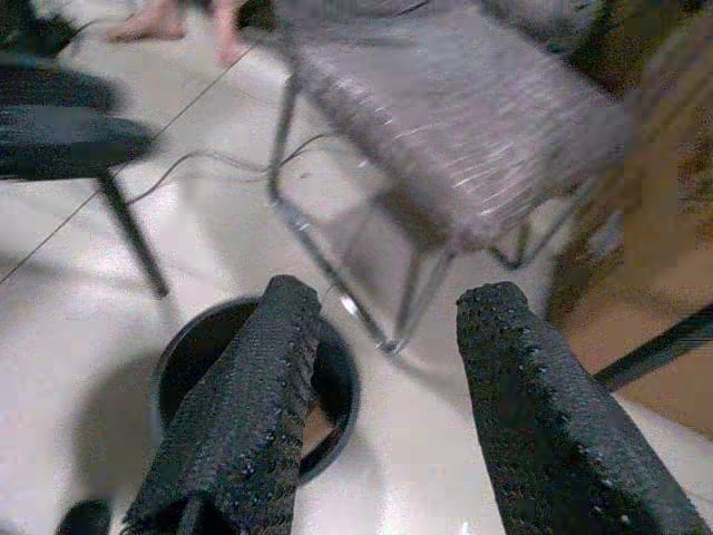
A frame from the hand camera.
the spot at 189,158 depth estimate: 1041 mm
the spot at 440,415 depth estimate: 819 mm
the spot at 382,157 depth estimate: 587 mm
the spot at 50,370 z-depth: 763 mm
